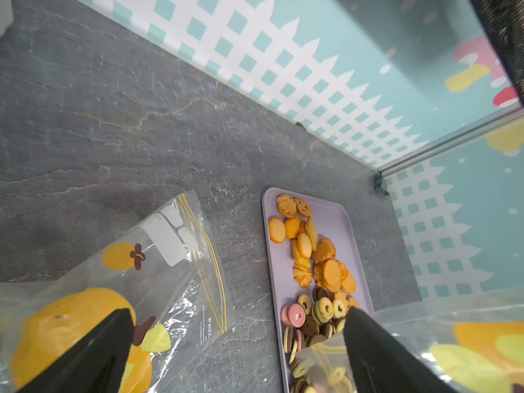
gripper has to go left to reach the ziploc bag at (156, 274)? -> Yes.
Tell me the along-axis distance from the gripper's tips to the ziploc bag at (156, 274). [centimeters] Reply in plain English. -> Roughly 9 centimetres.
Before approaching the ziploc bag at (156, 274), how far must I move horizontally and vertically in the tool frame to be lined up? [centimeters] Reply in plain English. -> Move the gripper 7 centimetres to the left and 6 centimetres down.
